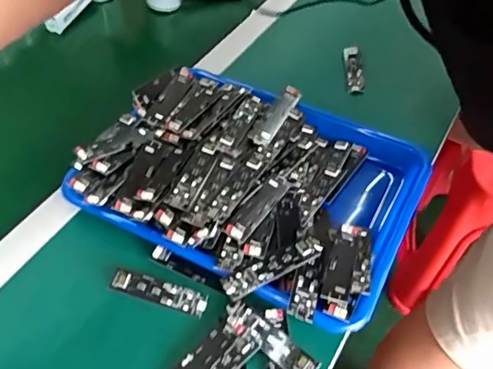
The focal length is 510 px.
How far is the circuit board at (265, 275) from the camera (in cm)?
45.4
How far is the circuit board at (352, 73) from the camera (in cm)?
67.9
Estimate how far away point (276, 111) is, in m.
0.561
